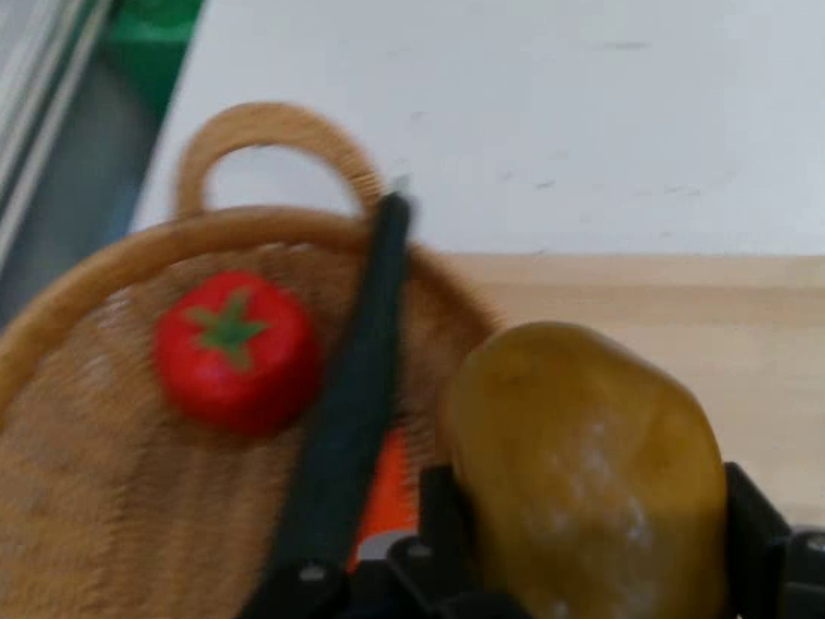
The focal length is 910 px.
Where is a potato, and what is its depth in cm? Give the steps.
Position in the image: (592, 479)
Edges: (469, 496), (724, 479)
Size in pixels = √((724 − 469)² + (496 − 479)²) = 256 px
Actual size ≈ 4.5 cm
Depth = focal length × actual size ÷ size in pixels = 910 × 4.5 ÷ 256 = 16.0 cm
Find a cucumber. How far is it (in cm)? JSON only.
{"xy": [344, 428], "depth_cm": 37.2}
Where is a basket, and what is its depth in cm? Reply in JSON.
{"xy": [50, 473], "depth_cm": 43.8}
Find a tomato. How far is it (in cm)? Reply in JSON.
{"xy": [234, 350], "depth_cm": 41.1}
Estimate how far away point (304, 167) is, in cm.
57.5
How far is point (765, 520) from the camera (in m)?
0.152
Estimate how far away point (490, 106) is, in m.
0.585
